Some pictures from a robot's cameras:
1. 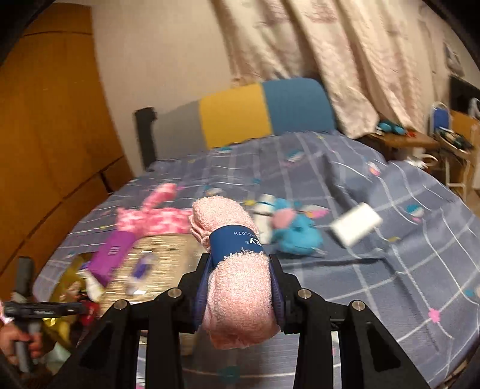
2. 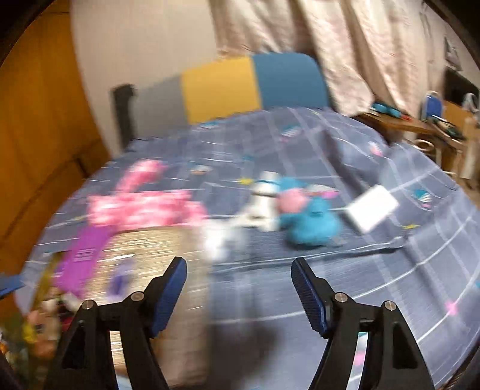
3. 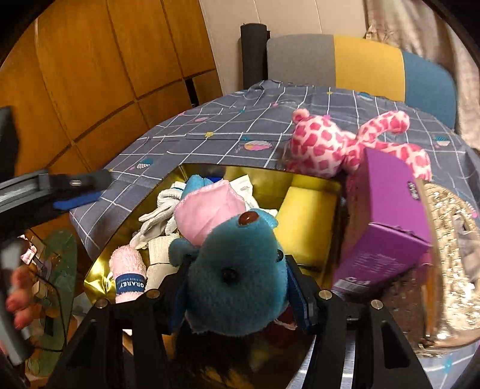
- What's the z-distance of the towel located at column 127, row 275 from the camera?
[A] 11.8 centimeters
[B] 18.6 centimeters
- B
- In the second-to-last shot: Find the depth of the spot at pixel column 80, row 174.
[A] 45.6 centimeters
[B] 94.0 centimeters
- B
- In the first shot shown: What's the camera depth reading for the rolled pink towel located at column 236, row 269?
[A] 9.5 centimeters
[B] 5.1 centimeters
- A
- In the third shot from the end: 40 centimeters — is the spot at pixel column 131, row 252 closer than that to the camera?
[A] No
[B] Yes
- B
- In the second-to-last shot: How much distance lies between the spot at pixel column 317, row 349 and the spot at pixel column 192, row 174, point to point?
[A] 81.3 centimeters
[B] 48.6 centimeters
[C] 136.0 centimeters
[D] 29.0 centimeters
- B
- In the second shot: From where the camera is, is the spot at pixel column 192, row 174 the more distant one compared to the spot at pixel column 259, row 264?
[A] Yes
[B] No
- A
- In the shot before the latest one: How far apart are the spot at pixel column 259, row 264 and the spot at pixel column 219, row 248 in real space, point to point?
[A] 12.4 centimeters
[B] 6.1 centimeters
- B
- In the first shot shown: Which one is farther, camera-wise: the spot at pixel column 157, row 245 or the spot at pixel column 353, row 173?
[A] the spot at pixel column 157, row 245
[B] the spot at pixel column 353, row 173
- B
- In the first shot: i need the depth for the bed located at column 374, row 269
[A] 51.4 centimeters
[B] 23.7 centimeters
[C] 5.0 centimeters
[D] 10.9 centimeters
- B
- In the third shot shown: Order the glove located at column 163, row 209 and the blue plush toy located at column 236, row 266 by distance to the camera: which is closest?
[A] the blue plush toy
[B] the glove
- A
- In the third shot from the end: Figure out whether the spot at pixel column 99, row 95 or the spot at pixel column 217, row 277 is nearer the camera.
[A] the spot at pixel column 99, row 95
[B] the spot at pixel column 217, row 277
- B
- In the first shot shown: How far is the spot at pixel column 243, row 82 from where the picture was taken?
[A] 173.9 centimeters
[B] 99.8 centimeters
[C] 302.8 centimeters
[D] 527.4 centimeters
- B
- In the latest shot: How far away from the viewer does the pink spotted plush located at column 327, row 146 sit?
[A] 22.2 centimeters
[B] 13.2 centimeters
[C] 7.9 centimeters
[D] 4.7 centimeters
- A
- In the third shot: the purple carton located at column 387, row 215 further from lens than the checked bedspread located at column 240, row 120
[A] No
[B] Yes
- A
